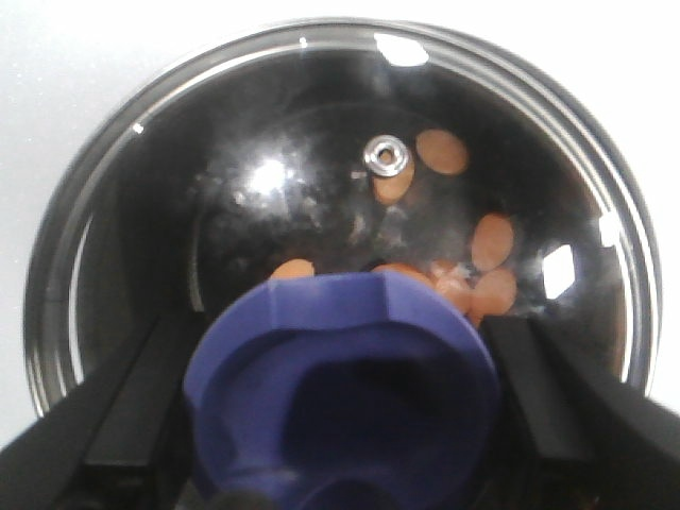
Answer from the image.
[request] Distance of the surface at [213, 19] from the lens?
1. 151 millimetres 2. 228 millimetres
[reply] 2
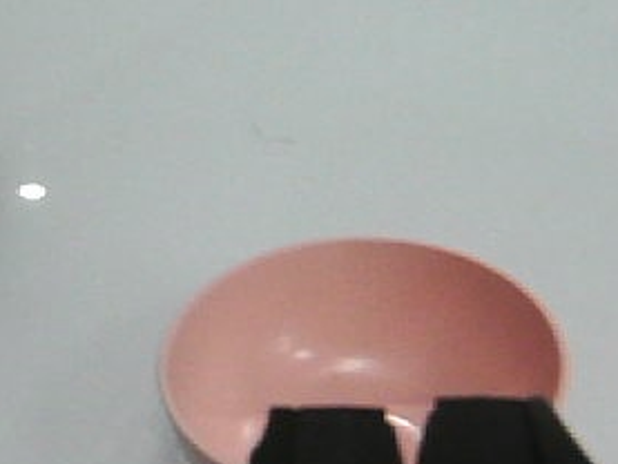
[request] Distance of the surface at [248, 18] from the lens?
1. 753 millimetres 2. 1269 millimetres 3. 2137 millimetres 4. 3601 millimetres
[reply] 1
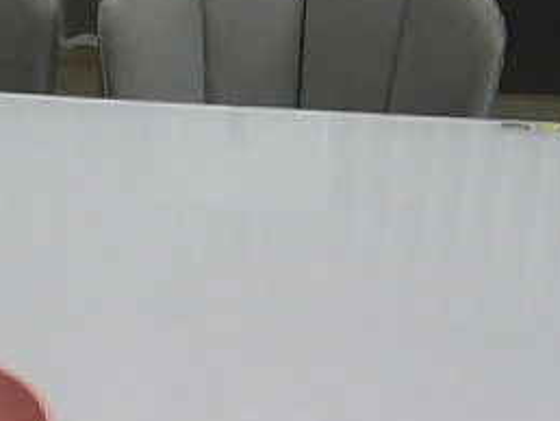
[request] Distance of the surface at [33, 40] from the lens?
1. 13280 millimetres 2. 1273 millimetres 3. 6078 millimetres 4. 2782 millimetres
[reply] 2
